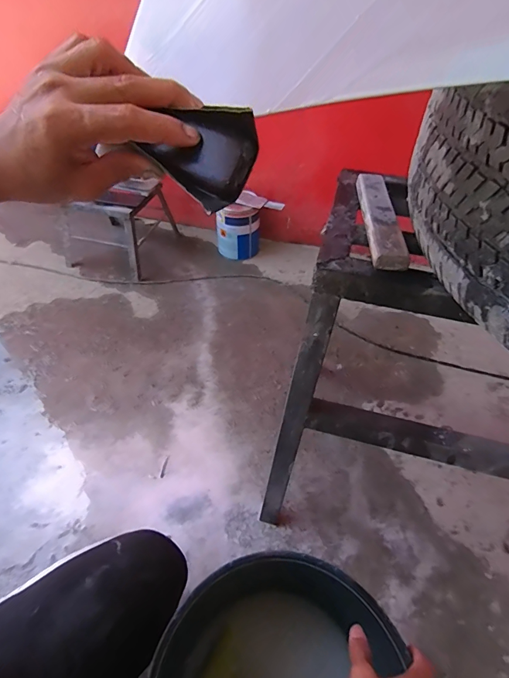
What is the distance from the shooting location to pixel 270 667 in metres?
0.54

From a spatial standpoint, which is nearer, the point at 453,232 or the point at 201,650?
the point at 453,232

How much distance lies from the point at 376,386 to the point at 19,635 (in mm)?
929

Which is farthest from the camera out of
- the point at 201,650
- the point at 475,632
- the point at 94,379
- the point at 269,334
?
the point at 269,334

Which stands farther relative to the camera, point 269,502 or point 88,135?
point 269,502

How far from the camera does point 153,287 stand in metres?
1.40

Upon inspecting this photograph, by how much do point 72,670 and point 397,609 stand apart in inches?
23.13

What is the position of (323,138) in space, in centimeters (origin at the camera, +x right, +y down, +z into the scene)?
(23.3, -67.8, 129.6)

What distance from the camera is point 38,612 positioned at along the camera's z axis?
0.47 metres

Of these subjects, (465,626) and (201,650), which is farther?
(465,626)

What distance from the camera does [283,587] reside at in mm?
582

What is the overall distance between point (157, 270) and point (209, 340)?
16.88 inches

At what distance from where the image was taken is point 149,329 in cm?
123.0

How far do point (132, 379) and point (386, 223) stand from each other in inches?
32.70

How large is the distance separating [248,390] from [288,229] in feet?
2.48

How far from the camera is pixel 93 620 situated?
1.575 ft

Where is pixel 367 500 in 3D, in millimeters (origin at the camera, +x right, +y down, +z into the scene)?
(262, 376, 893)

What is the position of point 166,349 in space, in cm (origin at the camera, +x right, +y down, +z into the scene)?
(-27.1, 3.3, 117.5)

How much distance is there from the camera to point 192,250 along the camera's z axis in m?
1.53

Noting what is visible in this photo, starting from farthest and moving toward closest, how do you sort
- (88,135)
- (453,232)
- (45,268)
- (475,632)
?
(45,268), (475,632), (453,232), (88,135)

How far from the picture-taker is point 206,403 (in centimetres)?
105.3

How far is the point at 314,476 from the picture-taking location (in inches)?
36.32

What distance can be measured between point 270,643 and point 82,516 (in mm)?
490
